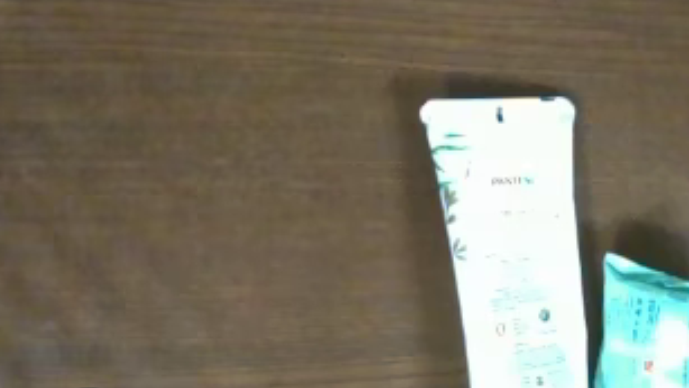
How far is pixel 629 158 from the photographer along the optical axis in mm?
348

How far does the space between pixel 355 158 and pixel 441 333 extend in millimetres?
94

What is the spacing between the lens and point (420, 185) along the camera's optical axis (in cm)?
35.4

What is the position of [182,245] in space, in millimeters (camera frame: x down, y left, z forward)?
(24, 73, 361)

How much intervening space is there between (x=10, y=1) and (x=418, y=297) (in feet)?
0.765

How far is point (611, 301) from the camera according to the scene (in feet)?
1.076

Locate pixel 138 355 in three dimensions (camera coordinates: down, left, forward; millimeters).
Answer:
(74, 92, 363)

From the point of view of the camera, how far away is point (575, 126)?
349 millimetres

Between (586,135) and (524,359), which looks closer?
(524,359)

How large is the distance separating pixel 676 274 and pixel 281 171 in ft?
0.665

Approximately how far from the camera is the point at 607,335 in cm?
33.0

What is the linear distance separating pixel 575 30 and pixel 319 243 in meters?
0.164

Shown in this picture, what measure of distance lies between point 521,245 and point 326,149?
10.4 cm

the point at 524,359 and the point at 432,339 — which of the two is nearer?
the point at 524,359

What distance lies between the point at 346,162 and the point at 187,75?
0.085 metres

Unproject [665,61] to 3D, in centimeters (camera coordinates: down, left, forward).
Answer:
(-6.7, -16.2, 34.6)

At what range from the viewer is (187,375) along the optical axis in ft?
1.186

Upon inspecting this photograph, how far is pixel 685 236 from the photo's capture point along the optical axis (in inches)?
13.64

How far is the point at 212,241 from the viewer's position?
36.1cm

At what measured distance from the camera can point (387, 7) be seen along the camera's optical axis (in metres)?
0.355
